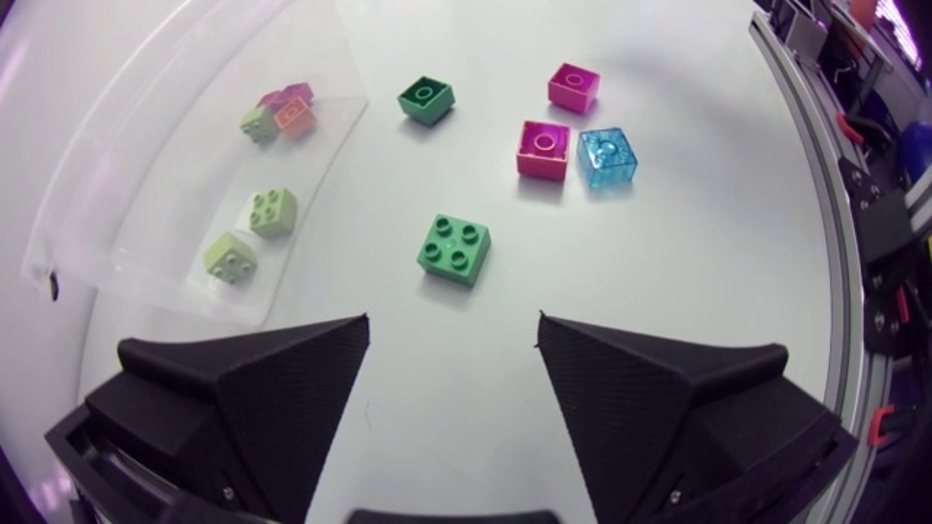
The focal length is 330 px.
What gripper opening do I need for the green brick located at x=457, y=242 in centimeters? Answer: Approx. 3.4 centimeters
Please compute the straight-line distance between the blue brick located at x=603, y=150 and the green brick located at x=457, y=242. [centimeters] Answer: Approx. 11.0 centimeters
